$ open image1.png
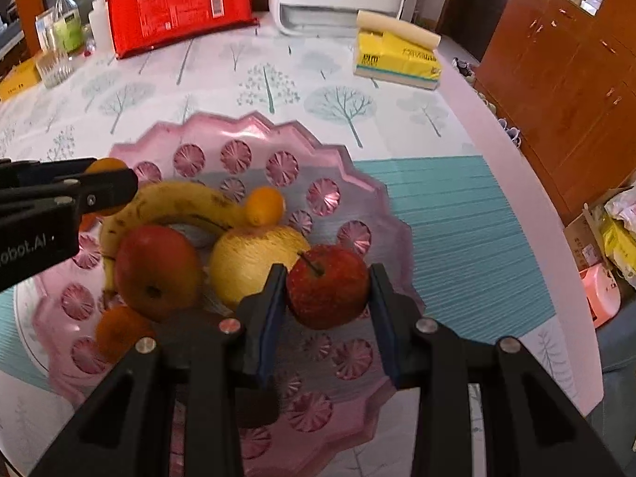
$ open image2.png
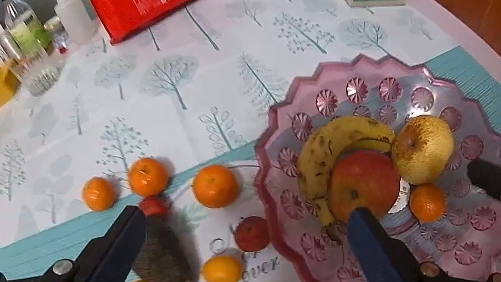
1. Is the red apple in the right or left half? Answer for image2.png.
right
